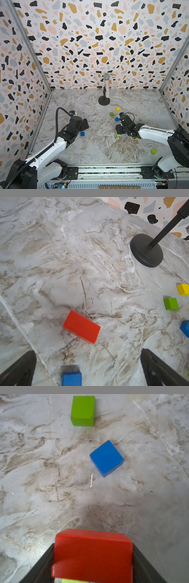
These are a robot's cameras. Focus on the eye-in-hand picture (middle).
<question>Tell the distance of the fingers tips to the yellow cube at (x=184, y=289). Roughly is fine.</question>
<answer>14 inches</answer>
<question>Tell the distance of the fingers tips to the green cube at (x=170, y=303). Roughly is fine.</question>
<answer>11 inches</answer>
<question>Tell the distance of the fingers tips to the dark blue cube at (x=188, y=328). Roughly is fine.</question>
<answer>12 inches</answer>
